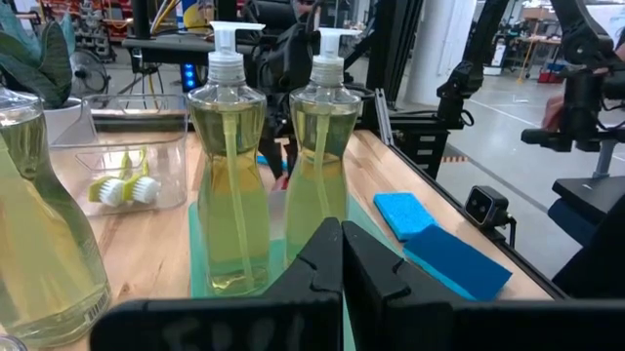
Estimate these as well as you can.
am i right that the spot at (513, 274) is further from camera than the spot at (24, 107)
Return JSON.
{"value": true}
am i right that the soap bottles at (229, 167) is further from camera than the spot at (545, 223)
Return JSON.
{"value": false}
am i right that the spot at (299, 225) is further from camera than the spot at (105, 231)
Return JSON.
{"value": false}
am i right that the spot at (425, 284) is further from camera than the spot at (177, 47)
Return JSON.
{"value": false}
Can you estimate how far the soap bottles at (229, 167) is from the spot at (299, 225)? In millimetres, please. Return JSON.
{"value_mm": 96}
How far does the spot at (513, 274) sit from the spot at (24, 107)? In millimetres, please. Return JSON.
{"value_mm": 488}
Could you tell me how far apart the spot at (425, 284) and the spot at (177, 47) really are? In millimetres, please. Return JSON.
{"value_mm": 1127}
